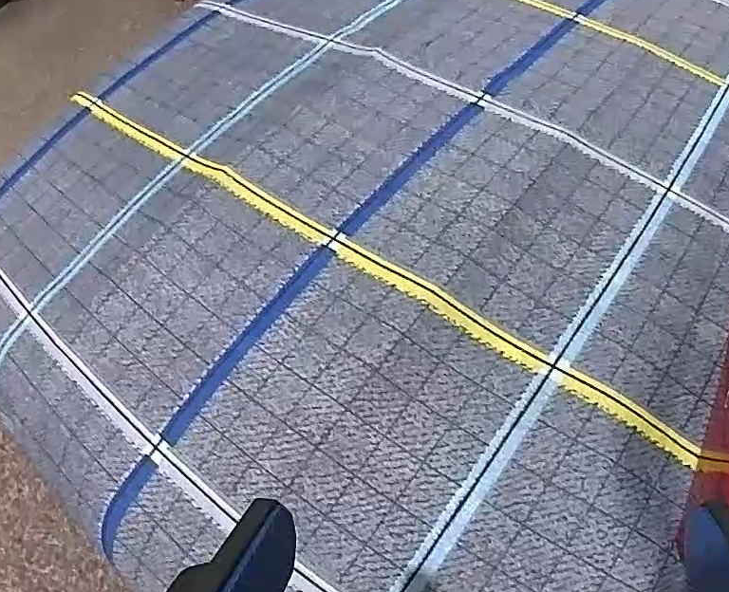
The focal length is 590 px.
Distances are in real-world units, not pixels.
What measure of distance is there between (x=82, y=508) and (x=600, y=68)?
1.085 ft

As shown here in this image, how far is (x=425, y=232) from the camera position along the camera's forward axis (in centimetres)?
24.0

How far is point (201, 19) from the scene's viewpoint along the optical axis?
364mm

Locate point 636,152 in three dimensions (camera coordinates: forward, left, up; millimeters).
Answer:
(253, -127, 72)

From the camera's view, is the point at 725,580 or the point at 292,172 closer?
the point at 725,580

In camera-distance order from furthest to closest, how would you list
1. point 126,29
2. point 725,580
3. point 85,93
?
point 126,29, point 85,93, point 725,580

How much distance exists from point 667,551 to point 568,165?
0.567 feet

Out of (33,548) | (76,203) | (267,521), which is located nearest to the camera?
(267,521)

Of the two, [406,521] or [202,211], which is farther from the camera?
[202,211]

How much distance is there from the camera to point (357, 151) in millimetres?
272

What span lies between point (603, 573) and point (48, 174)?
0.339 metres

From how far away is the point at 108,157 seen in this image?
300 millimetres

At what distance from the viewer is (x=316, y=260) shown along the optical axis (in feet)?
0.792

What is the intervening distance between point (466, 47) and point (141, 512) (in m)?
0.282

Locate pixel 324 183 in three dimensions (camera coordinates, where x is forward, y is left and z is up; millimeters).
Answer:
(264, 19, 51)

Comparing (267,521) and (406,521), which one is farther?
(406,521)

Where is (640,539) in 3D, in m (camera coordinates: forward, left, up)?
(0.163, -0.088, -0.080)

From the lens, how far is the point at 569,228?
23.4 cm

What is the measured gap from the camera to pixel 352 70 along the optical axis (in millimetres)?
307

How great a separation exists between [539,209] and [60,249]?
23.2 cm

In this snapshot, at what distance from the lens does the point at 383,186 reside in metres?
0.258

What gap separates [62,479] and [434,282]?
173mm

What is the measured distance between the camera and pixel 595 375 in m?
0.196
